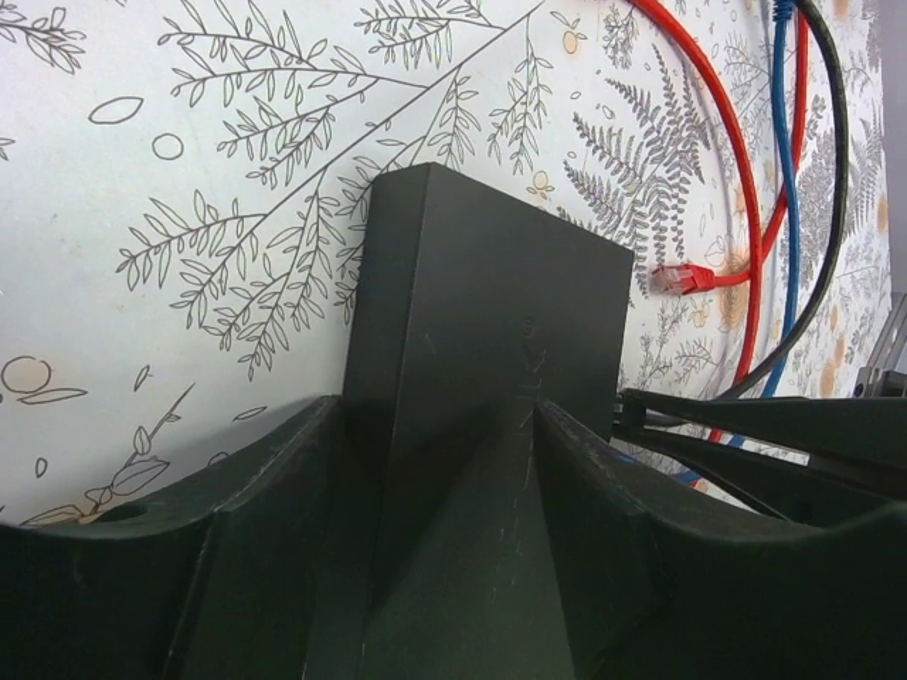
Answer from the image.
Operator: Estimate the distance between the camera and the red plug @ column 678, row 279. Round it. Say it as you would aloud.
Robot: twenty-five centimetres
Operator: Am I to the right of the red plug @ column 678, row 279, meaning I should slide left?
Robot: no
